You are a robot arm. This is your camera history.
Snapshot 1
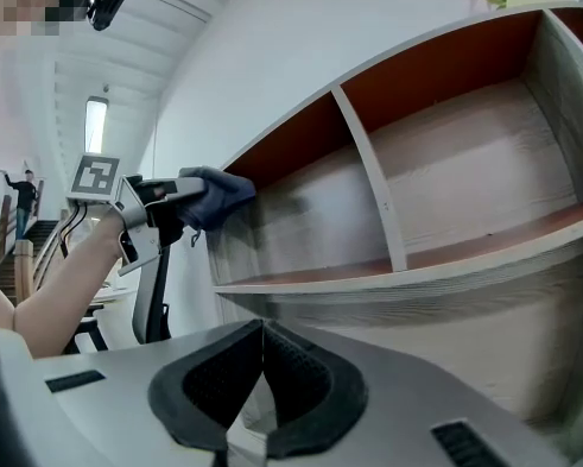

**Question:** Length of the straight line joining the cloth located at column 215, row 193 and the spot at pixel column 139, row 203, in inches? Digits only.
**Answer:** 4.9

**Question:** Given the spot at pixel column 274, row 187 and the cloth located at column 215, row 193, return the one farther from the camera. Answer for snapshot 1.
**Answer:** spot at pixel column 274, row 187

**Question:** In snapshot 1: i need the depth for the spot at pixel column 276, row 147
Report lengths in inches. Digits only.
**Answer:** 10.6

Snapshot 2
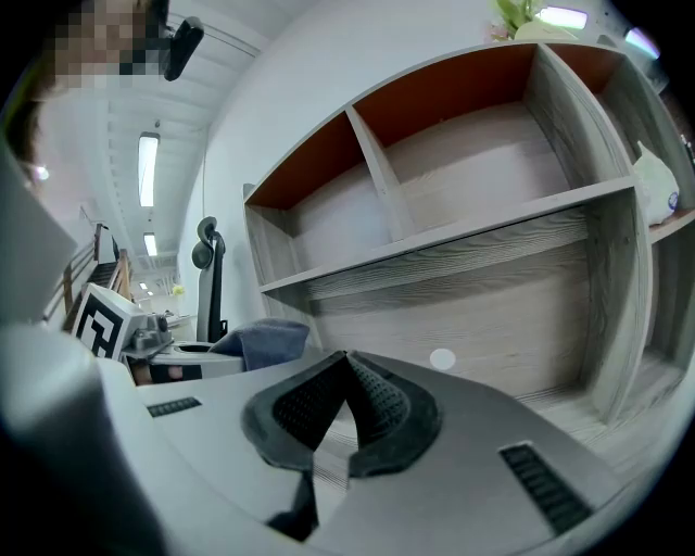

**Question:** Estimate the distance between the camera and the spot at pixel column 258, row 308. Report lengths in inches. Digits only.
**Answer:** 23.5

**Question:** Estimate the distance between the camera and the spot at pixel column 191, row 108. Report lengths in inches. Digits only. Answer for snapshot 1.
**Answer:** 27.3

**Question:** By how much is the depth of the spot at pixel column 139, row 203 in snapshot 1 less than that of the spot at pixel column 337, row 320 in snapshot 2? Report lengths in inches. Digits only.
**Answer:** 8.6

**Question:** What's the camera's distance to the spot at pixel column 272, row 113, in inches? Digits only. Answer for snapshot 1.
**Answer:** 15.6

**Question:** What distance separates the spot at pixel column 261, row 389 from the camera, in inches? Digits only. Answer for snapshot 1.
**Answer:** 12.8

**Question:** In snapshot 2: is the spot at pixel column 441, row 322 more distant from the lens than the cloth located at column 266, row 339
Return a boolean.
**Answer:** true

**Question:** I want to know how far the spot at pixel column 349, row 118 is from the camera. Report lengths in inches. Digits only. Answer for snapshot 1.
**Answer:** 6.6

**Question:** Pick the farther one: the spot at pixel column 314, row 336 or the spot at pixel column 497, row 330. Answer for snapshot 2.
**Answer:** spot at pixel column 314, row 336

